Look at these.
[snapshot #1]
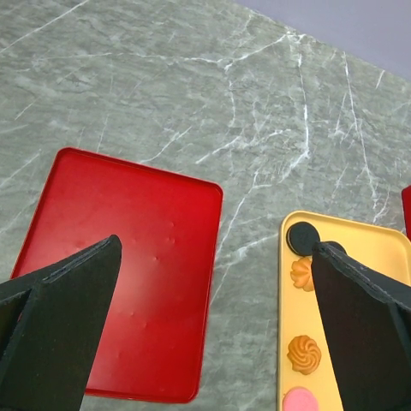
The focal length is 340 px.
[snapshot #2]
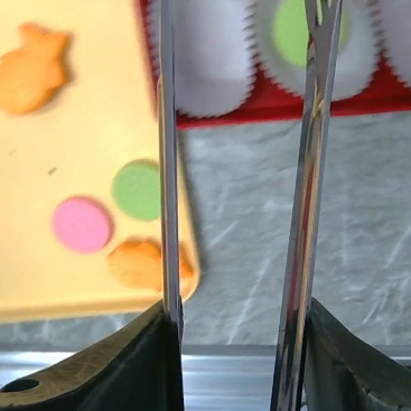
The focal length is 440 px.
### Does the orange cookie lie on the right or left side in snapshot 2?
Left.

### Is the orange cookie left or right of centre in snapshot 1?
Right.

